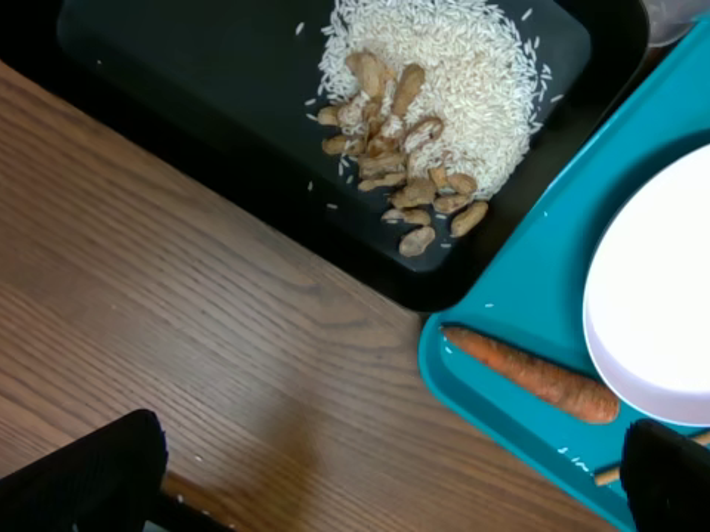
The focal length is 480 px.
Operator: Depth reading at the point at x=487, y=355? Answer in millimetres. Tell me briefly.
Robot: Close to 299mm.
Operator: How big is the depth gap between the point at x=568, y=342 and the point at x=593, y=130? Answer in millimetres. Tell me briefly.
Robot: Roughly 49mm farther from the camera.
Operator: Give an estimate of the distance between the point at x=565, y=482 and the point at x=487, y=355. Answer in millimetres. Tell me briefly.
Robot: They're about 118mm apart.
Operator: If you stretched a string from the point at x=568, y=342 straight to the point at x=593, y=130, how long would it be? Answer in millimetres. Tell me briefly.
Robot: Close to 135mm.
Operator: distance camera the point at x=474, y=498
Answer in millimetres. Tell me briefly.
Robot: Depth: 352mm.
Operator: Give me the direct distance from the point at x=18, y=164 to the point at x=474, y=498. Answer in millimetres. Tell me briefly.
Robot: My estimate is 371mm.
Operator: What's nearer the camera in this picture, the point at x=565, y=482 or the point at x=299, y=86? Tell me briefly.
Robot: The point at x=299, y=86 is nearer the lens.
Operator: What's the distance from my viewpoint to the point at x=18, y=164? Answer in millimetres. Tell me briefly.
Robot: It's roughly 292mm from the lens.
